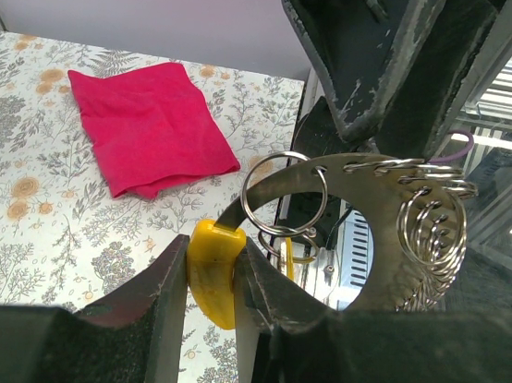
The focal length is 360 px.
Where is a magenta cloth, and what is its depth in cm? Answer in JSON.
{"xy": [153, 132], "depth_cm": 55.9}
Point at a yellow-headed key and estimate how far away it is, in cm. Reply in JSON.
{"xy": [214, 247], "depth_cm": 11.4}
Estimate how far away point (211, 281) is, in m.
0.126
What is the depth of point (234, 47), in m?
0.735
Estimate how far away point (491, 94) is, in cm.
68.2
